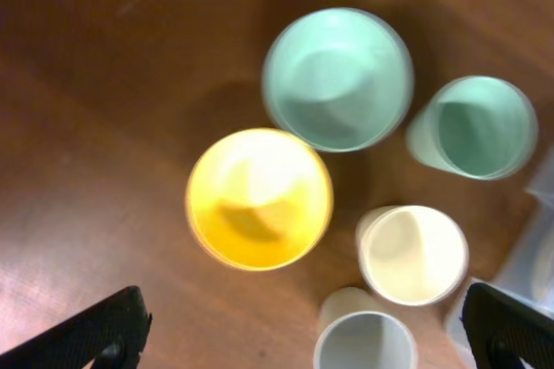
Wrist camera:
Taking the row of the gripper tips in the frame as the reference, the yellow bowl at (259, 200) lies above it.
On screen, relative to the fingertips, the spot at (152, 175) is higher.
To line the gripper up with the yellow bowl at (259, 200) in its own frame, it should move 1.9 inches left and 3.4 inches down.
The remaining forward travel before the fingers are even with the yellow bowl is 8.6 inches.
